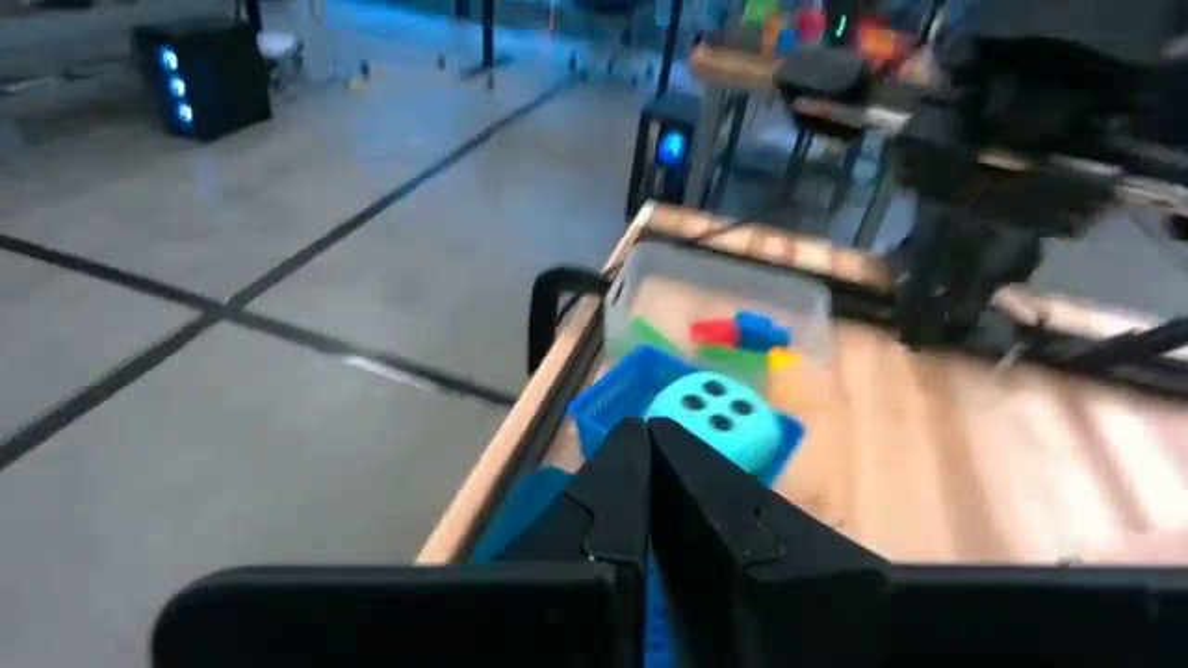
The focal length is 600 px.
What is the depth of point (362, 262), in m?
2.22
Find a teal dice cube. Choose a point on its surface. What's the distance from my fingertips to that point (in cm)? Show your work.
Where the fingertips would meet: pixel (653, 445), depth ≈ 11.0 cm
Teal dice cube: pixel (719, 409), depth ≈ 42.8 cm
Forward = object depth - fingertip depth = 42.8 - 11.0 = 31.8 cm
Right of the fingertips ≈ 7.6 cm
Down from the fingertips ≈ 3.0 cm
Total distance = √(forward² + right² + down²) = √(31.8² + 7.6² + 3.0²) = 32.8 cm
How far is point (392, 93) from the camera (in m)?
3.72
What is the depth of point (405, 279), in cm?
216.9
